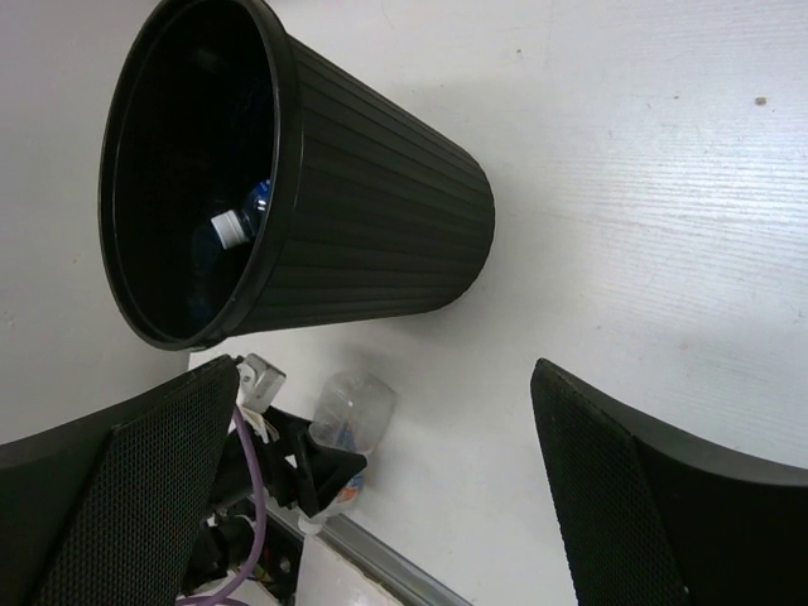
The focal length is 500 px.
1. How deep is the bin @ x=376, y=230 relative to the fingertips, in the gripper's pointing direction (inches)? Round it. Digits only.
7
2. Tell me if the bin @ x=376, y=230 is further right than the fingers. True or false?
false
